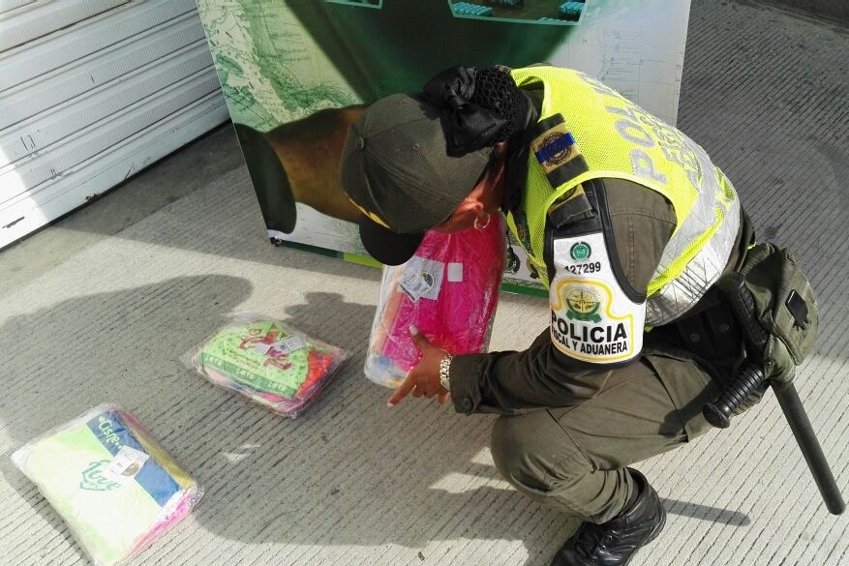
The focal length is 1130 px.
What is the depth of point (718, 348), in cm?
188.3
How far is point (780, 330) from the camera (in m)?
1.77
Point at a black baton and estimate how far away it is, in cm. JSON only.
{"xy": [779, 389], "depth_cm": 183.7}
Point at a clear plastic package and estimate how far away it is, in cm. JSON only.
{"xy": [108, 482], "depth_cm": 199.9}
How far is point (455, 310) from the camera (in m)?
2.14
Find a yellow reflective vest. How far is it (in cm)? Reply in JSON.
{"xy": [637, 158], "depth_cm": 166.4}
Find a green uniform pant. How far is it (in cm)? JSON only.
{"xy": [604, 435], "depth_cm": 186.6}
